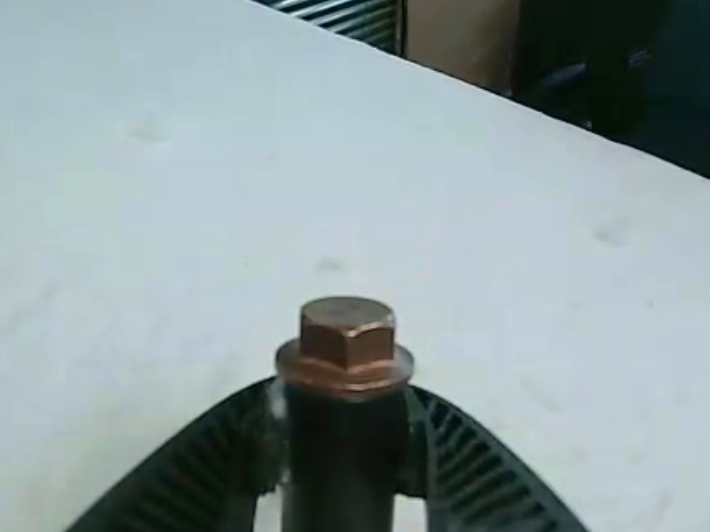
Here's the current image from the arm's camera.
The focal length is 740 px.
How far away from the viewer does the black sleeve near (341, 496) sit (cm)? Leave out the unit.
12.0

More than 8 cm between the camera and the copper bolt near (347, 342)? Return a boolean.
True

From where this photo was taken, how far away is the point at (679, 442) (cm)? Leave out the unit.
26.4

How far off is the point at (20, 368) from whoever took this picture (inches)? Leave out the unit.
10.1

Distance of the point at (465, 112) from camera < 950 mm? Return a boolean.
True

